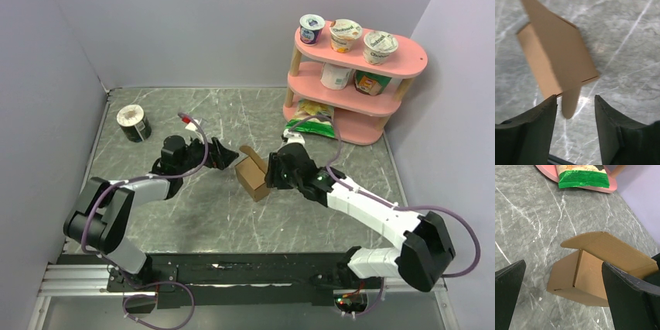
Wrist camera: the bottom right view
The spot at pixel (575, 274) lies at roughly 7.5 inches from the camera.
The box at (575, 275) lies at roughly 7.5 inches from the camera.
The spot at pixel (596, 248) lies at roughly 7.8 inches from the camera.
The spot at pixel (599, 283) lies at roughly 8.2 inches from the camera.
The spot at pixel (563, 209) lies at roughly 15.2 inches from the camera.
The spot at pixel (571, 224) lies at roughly 14.9 inches from the camera.
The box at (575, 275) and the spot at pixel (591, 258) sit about 1.6 inches from each other.
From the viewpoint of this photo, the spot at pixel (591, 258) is 8.4 inches away.
